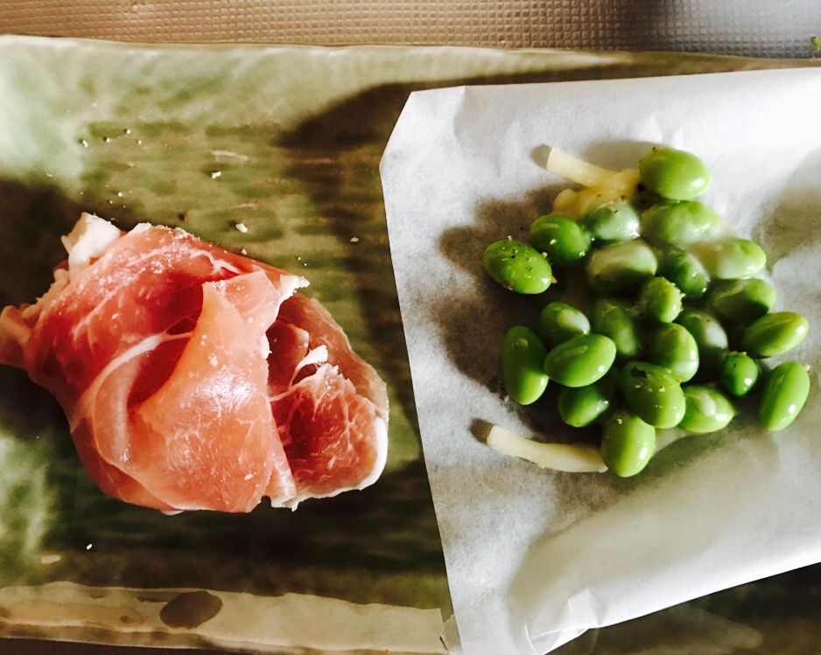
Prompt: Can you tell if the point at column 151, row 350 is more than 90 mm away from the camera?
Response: Yes.

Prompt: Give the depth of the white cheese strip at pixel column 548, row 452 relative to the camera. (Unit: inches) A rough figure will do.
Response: 6 in.

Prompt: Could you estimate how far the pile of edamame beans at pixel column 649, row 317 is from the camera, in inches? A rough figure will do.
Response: 6 in.

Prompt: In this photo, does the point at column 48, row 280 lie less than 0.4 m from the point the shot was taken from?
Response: Yes.

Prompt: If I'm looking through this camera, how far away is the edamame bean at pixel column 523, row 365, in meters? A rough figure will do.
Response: 0.14 m.

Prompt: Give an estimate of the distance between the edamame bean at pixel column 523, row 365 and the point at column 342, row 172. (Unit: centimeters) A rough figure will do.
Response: 5 cm.

